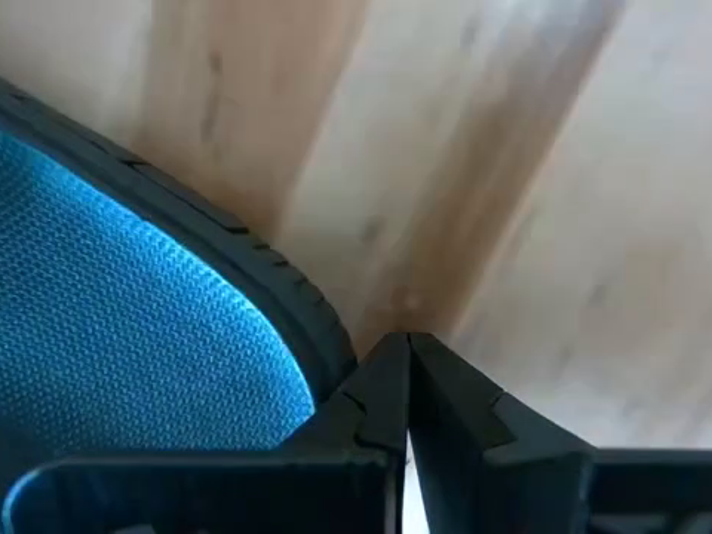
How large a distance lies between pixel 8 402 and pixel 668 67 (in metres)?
0.162

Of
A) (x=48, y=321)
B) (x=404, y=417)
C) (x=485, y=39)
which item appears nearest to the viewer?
(x=404, y=417)

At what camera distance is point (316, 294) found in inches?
4.11

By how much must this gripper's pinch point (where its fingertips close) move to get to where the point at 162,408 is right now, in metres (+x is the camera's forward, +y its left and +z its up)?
(0.005, 0.059, -0.014)

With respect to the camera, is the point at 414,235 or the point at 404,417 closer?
the point at 404,417

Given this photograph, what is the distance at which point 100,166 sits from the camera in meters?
0.099

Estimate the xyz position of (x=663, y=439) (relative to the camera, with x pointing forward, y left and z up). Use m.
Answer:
(0.095, -0.063, -0.035)

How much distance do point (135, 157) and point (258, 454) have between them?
8.8 centimetres

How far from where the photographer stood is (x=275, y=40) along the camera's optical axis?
0.313 feet

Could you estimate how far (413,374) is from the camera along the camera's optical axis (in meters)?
0.087

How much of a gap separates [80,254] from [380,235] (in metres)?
0.065

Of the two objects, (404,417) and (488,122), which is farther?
(488,122)

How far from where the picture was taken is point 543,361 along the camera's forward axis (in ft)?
0.316

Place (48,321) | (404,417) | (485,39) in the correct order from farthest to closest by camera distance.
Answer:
(48,321), (485,39), (404,417)

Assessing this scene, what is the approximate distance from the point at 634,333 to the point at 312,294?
65mm

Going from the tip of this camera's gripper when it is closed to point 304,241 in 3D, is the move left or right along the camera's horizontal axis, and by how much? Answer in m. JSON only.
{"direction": "left", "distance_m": 0.024}

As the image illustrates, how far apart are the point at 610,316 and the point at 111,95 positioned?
11.3 cm

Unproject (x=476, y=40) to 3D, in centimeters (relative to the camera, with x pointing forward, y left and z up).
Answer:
(8.9, -2.2, 4.2)

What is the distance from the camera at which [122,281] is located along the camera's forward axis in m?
0.105

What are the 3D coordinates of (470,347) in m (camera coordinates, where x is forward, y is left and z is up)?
(0.100, -0.024, -0.017)

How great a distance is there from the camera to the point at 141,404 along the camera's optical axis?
0.115 meters

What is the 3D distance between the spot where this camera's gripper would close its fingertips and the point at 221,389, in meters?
0.044

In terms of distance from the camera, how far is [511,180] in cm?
9.3

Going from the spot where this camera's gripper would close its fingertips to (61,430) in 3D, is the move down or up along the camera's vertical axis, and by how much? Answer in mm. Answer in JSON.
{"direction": "down", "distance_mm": 21}

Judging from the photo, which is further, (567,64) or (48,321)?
(48,321)

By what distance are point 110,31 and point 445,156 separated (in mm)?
74

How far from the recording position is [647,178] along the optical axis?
3.47 inches
